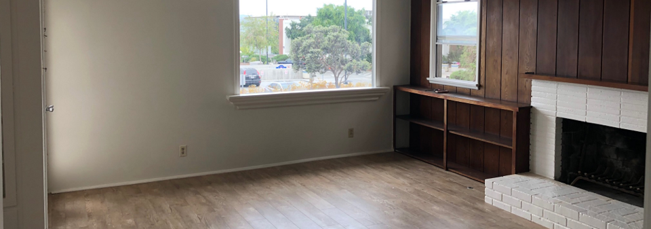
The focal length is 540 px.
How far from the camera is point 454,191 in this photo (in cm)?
442

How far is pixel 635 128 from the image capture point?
357 centimetres

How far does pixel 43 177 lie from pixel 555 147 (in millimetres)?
3524

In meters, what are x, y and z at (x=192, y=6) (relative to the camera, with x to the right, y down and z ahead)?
(-1.16, -0.94, 4.72)

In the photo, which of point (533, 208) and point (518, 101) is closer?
point (533, 208)

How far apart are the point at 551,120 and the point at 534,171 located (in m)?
0.47

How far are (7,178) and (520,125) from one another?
3.60 metres

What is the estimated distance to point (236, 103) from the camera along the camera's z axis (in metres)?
4.98

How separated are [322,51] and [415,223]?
2366mm

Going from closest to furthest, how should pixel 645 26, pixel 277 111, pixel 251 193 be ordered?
pixel 645 26
pixel 251 193
pixel 277 111

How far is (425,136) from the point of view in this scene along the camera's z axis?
5.81 metres

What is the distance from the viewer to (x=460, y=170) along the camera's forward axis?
5.02m

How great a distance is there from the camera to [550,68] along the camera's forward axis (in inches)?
167

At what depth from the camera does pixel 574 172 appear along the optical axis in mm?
4270

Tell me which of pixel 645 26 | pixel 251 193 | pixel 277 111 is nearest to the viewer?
pixel 645 26

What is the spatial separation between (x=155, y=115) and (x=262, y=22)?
1301 mm

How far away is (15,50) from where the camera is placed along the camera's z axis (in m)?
1.95

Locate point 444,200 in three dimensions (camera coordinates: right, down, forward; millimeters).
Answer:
(920, 665, 4180)

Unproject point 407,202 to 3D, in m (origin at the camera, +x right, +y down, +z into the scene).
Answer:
(0.63, 0.67, 4.15)

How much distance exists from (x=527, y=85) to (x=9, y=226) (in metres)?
3.79

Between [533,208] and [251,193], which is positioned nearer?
[533,208]

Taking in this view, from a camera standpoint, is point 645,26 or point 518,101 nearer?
point 645,26

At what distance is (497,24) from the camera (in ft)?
15.5
